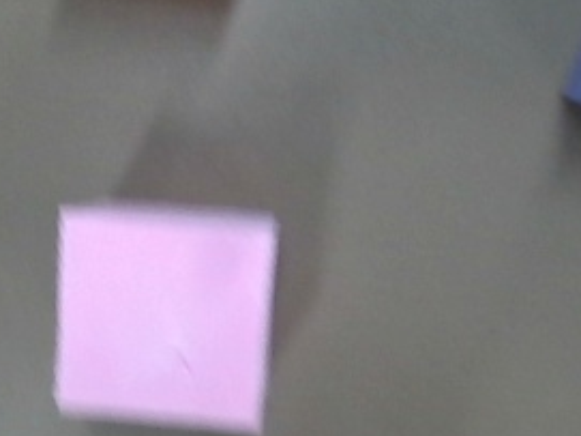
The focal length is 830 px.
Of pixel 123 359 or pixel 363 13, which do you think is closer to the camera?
pixel 123 359

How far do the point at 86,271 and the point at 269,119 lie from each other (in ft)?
0.304

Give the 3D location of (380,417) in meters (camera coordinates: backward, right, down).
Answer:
(-0.306, 0.033, 0.074)

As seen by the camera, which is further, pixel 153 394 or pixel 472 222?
pixel 472 222

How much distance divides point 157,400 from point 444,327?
11.4 centimetres

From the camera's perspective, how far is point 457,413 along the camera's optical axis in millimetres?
306

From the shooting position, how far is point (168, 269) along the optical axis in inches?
9.46

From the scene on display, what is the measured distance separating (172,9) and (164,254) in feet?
0.327

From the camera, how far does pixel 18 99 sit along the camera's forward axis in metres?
0.297

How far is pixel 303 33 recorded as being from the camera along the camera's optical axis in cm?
29.6

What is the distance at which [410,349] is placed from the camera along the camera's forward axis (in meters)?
0.304

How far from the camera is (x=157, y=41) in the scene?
0.968 feet

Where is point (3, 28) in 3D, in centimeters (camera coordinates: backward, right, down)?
(-29.5, -10.2, -6.6)

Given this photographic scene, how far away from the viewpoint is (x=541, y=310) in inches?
11.94

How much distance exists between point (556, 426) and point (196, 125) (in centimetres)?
17.3

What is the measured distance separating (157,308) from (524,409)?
14.8 cm

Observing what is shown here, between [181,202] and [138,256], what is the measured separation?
0.063 m

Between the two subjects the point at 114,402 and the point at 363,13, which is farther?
the point at 363,13

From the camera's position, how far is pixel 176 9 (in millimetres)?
294

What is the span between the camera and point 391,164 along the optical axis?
0.300m

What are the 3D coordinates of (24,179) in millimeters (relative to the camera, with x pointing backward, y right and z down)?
(-299, -96, -14)
